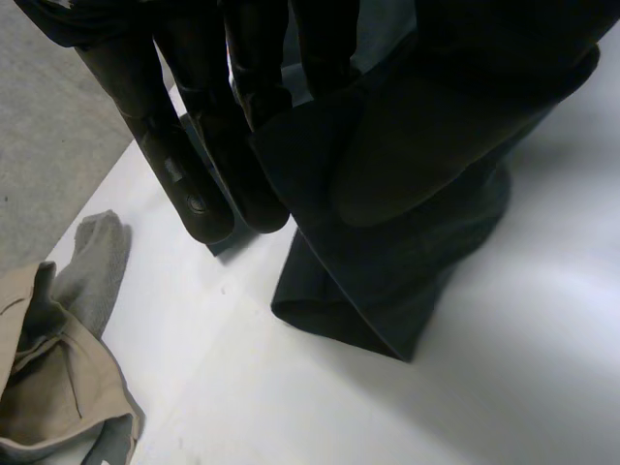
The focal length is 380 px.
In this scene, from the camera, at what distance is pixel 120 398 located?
0.30 metres

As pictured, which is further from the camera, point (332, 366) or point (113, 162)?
point (113, 162)

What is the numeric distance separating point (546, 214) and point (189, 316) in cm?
27.0

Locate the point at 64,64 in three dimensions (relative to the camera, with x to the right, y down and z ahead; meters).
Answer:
(-0.412, -0.287, 0.630)

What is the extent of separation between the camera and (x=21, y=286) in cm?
35.1

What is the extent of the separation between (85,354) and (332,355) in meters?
0.27

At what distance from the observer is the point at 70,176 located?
2.199 ft

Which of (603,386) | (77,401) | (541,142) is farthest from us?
(77,401)

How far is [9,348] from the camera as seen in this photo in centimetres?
30.4

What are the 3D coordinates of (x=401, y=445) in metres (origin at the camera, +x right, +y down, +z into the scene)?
(0.042, 0.097, 0.175)

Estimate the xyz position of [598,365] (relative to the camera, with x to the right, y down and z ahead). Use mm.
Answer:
(114, 52, 150)

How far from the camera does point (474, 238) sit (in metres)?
0.20

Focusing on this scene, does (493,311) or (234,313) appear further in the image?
(234,313)

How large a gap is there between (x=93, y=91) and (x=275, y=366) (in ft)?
2.14

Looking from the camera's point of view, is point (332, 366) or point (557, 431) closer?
point (557, 431)

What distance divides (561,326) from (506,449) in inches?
2.23

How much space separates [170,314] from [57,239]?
0.47m

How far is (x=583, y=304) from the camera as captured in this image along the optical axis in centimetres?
16.2

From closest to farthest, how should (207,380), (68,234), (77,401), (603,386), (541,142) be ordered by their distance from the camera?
(603,386) < (541,142) < (207,380) < (77,401) < (68,234)

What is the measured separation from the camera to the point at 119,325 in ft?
1.26

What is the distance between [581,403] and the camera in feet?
0.48

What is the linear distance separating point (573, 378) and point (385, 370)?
83 millimetres

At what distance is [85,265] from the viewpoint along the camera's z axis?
0.45m
